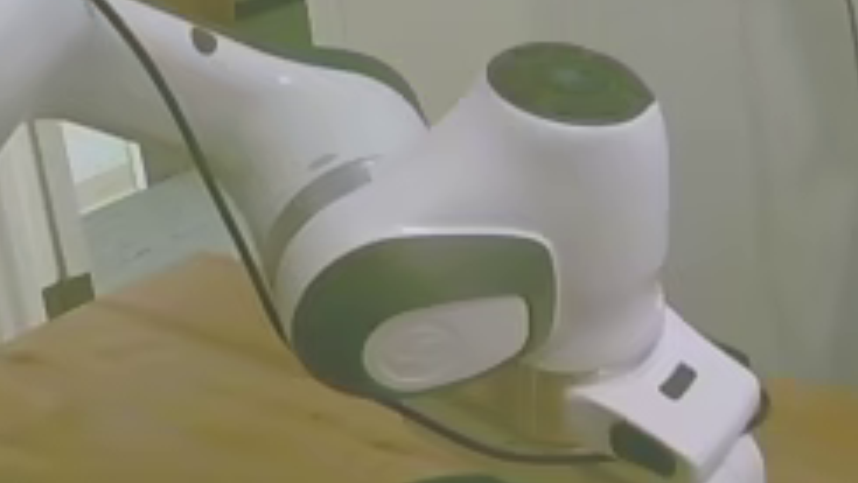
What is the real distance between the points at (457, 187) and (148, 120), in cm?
14.4
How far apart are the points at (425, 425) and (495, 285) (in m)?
0.214
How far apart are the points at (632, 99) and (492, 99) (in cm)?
5.7
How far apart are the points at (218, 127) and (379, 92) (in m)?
0.075
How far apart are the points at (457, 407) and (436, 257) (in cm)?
19.3
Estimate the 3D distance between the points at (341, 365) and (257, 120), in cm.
12.8
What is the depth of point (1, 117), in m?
0.460
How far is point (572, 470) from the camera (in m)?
0.669
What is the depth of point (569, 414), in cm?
61.3
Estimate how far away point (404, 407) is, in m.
0.735
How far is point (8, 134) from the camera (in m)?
0.475
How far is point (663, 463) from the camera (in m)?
0.600
